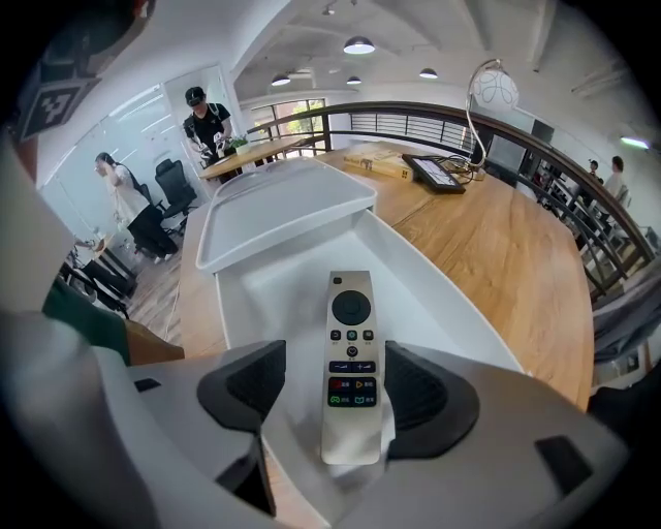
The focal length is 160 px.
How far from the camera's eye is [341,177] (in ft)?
0.617

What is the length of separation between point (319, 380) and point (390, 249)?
13.7 centimetres

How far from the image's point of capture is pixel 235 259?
0.124 m

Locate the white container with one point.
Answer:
(248, 310)

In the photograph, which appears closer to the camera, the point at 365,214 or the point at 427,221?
the point at 365,214

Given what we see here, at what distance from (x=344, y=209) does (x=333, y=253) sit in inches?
2.52

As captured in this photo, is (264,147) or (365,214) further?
(264,147)

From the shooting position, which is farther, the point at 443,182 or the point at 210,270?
the point at 443,182

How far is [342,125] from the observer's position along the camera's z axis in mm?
5350

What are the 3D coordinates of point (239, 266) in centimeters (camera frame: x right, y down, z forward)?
(-9.9, 0.0, 15.5)

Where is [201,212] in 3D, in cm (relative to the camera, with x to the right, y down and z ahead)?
(-41.2, -17.3, 40.1)

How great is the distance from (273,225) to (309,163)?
0.168 meters

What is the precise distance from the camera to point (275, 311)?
0.505 feet

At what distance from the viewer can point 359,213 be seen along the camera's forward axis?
0.165m

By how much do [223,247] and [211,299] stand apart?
10.6 cm

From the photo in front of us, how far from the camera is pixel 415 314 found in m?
0.140

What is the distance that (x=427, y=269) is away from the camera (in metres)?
0.119

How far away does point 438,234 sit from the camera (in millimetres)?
220
